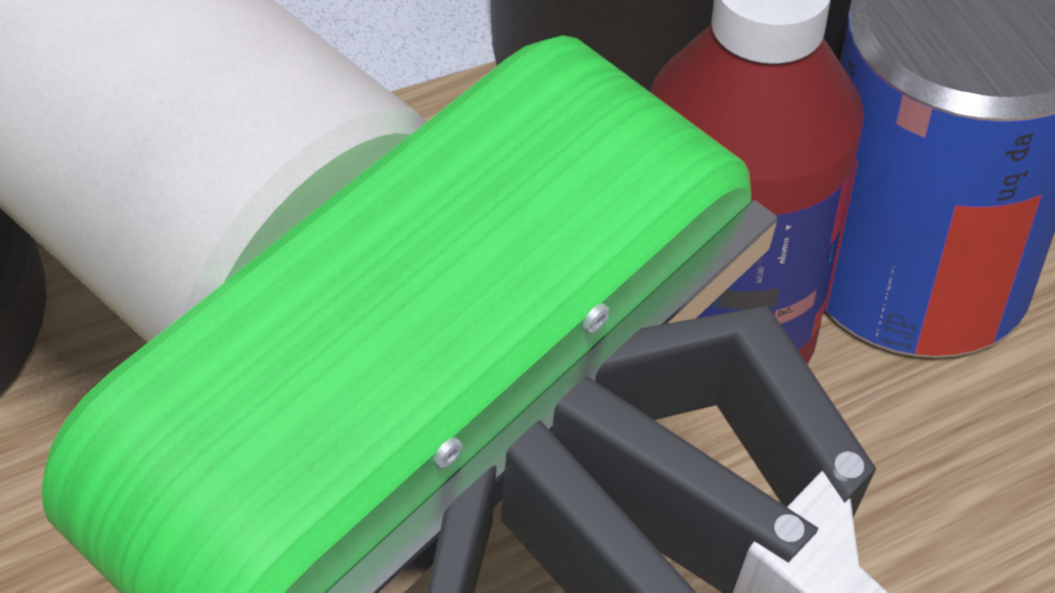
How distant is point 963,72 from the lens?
0.489m

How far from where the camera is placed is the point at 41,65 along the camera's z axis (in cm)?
29.9

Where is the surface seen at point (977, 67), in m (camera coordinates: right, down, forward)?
(0.123, -0.062, 0.490)

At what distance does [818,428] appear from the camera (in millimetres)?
284

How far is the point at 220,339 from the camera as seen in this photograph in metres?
0.278

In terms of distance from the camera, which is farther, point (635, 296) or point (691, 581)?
point (691, 581)

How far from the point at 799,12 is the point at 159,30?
0.699 feet

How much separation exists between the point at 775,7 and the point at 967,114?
63mm

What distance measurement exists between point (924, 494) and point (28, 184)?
1.028 feet

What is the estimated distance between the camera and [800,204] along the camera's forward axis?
492mm

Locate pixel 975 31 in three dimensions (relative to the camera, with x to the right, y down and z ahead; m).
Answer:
(0.124, -0.074, 0.500)

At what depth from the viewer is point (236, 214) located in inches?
11.14

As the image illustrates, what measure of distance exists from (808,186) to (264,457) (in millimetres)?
254

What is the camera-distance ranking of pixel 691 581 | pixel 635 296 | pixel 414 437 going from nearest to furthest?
pixel 414 437
pixel 635 296
pixel 691 581

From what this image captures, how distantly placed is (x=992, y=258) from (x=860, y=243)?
0.039 metres

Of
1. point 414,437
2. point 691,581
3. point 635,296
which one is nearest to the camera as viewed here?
point 414,437

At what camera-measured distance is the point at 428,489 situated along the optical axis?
0.921 feet

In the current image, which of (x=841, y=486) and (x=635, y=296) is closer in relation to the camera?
(x=841, y=486)

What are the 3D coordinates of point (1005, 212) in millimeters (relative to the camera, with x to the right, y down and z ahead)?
(136, -24, 512)

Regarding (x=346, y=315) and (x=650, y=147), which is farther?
(x=650, y=147)

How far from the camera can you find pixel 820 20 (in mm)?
466

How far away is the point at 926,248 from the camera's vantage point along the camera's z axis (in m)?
0.524

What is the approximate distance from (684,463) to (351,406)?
5.2 cm
